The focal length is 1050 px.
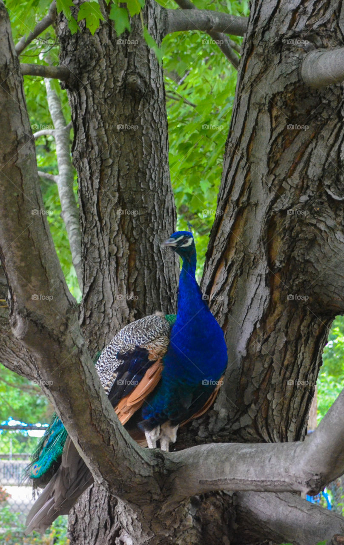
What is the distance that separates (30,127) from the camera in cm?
270

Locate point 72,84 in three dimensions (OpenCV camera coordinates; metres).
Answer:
(-0.59, -1.12, 6.27)

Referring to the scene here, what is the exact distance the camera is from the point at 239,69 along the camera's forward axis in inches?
235

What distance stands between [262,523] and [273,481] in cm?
145

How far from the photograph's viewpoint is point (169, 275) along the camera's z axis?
673 cm

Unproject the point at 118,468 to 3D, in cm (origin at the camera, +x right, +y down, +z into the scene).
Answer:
(-19, 71, 381)

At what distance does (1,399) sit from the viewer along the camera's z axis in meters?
19.8

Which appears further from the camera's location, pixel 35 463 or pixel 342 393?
pixel 35 463

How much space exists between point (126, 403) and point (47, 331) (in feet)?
8.86

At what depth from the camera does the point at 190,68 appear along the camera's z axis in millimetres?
12406

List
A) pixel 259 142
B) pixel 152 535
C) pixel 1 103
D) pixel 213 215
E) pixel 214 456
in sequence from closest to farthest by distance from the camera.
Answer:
pixel 1 103
pixel 214 456
pixel 152 535
pixel 259 142
pixel 213 215

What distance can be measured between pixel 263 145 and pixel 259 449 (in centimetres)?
236

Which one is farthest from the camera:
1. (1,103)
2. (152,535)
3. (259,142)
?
(259,142)

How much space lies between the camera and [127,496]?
13.4 feet

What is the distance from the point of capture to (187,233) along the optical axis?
614cm

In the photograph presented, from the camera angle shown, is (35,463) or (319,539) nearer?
(319,539)

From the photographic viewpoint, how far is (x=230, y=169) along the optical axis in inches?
228

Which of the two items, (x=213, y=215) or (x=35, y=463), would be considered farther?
(x=213, y=215)

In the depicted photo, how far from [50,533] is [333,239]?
9770 mm

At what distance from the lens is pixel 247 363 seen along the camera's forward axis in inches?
216

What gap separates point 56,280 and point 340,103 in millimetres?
2884

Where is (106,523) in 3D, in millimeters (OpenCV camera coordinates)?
(-342, 1313, 5516)

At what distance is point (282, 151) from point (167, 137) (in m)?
1.51
